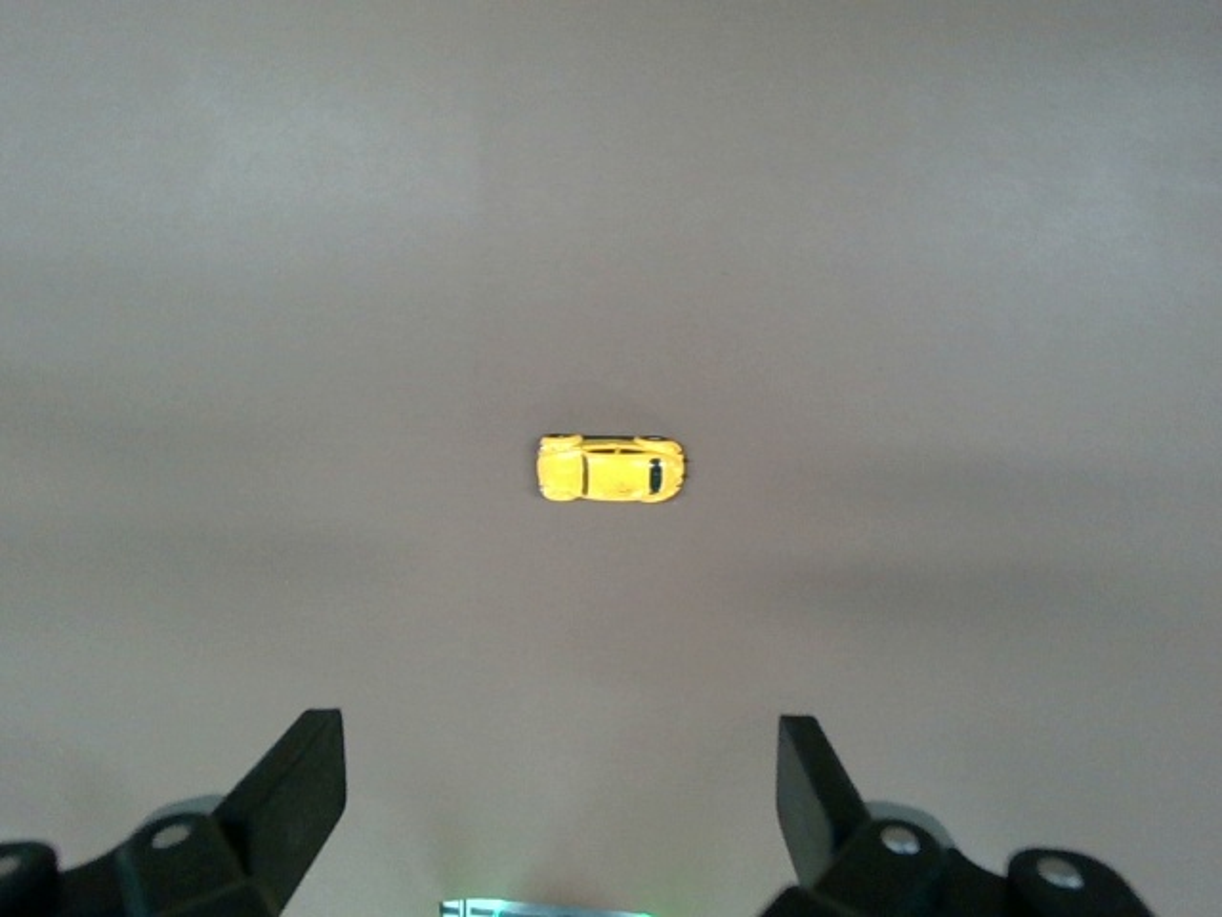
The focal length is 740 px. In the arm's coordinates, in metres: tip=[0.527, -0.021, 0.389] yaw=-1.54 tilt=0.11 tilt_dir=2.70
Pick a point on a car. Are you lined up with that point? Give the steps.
Car: pixel (621, 469)
Spot straight below the gripper: (622, 428)
Offset right in the picture ~ 0.000 m
Offset up in the picture ~ -0.023 m
Picture right, in the arm's axes = (cos(yaw), sin(yaw)) = (cos(-1.54), sin(-1.54)) = (0.031, -1.000)
Picture up, in the arm's axes = (-sin(yaw), cos(yaw)) = (1.000, 0.031)
Move = offset right * picture right + offset up * picture up = 0.000 * (0.031, -1.000) + (-0.023) * (1.000, 0.031) = (-0.023, -0.001) m
Target = tip + move = (0.527, -0.021) + (-0.023, -0.001) = (0.504, -0.022) m
Length of the move = sqrt((-0.023)**2 + (-0.001)**2) = 0.023 m
Lined up (within 0.02 m)? 0.023 >= 0.02, so no
